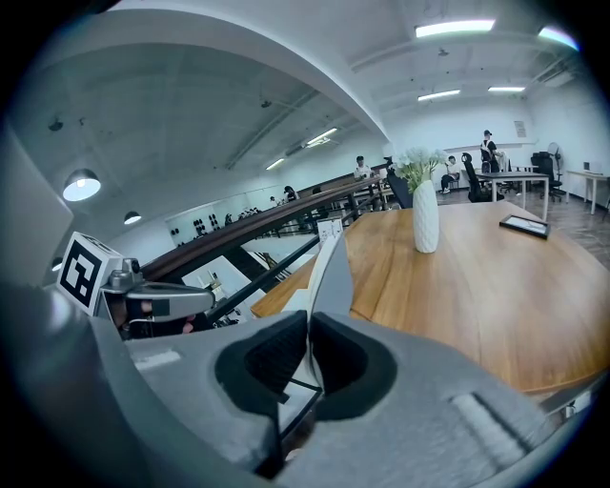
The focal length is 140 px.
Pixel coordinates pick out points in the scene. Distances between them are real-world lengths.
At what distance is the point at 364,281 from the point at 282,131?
5.278 m

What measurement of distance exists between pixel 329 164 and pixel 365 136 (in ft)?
5.814

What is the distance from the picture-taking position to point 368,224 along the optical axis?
76.9 cm

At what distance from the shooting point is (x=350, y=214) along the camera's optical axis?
115.7cm

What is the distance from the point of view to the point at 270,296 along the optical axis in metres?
0.393

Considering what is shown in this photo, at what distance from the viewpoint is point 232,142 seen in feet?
12.174

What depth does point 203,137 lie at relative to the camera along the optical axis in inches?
113.63

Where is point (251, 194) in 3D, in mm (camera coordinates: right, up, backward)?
(-2414, 1898, -5676)

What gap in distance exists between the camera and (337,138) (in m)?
5.004

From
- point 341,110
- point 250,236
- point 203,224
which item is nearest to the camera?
point 250,236

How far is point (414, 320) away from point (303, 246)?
0.592 m

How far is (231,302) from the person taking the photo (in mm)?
436

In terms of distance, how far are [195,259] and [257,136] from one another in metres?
4.891

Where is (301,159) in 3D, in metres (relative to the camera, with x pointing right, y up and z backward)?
(-0.289, 3.437, -5.679)

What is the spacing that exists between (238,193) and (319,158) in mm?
3682

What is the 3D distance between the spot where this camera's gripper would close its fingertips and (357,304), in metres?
0.224

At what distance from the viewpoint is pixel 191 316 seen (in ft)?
0.489

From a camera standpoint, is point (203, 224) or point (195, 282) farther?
point (203, 224)

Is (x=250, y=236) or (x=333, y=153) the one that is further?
(x=333, y=153)

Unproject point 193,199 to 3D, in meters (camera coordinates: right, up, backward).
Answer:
(-4.324, 1.508, -4.435)

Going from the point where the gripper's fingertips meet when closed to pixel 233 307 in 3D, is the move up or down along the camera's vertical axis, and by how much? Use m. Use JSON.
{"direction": "down", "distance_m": 0.181}

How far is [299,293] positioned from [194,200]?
20.186ft

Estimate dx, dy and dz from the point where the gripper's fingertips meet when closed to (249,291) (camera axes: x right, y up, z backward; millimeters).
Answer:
(-211, -137, -385)

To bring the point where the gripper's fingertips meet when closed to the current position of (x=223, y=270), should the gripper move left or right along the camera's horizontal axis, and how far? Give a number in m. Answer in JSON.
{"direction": "left", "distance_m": 2.362}

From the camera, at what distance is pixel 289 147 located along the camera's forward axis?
5135 mm

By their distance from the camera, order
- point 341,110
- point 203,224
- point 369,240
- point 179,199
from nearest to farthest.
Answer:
point 369,240 → point 341,110 → point 179,199 → point 203,224
